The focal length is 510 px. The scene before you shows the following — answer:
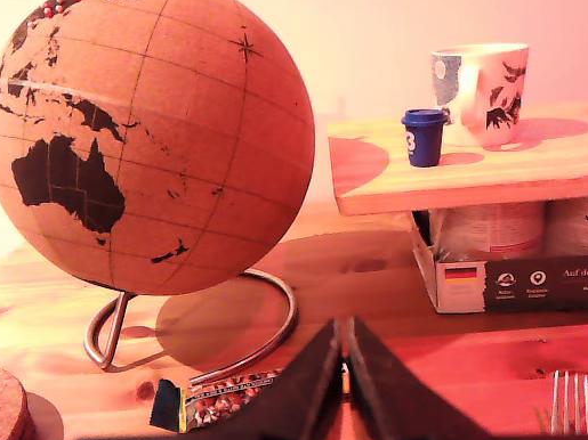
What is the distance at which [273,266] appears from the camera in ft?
1.920

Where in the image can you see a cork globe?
(146, 130)

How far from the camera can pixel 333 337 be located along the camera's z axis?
0.118m

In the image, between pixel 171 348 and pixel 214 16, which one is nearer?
pixel 214 16

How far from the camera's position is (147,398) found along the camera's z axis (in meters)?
0.412

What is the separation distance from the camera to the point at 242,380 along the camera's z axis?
40.6 centimetres

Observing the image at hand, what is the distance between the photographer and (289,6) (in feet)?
2.238

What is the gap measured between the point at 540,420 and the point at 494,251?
0.471ft

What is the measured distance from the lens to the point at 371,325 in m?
0.448

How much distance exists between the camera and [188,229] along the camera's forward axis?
35.9 cm

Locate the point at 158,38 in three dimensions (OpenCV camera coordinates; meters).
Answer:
(-0.086, -0.116, 0.339)

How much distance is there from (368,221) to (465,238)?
243mm

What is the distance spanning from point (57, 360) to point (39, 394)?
0.046 meters

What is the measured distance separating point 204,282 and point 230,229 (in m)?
0.054

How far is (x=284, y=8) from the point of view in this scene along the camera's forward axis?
684 mm

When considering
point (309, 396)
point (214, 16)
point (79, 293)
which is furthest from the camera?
point (79, 293)

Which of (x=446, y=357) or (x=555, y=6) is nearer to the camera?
(x=446, y=357)

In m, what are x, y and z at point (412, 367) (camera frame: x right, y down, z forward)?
(0.091, 0.114, 0.389)
